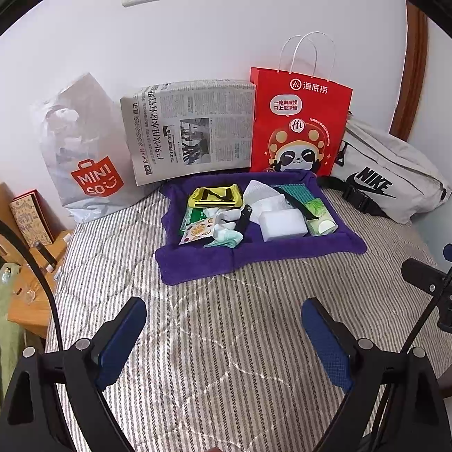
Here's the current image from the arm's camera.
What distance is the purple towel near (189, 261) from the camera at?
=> 33.8cm from the camera.
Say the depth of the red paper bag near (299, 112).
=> The camera is 38.8cm from the red paper bag near (299, 112).
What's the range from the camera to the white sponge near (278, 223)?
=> About 36.9cm.
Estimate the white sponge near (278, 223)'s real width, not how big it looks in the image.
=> 5.0cm
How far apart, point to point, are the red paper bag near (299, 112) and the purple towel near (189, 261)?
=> roughly 39.0cm
